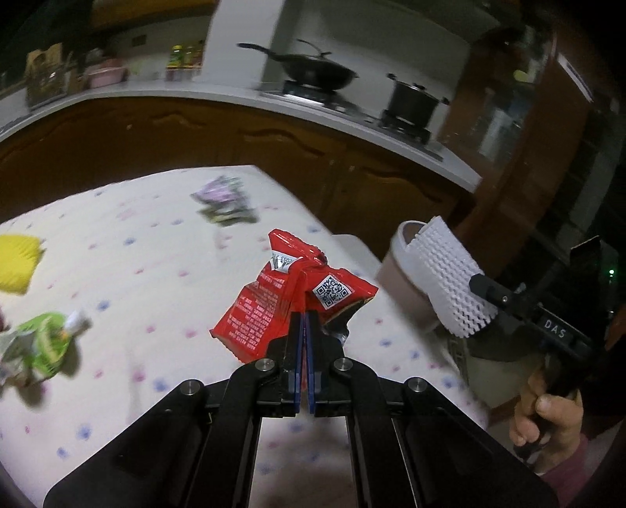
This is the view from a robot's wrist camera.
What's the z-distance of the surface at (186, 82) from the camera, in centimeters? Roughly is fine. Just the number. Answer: 86
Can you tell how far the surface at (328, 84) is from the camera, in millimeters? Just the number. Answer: 808
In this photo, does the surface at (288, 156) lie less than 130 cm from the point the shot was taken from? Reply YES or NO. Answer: YES
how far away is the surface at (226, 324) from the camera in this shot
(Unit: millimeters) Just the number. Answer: 134
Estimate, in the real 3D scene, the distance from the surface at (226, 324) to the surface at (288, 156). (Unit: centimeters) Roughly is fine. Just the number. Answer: 76
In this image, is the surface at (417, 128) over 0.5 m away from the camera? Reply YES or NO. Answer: YES
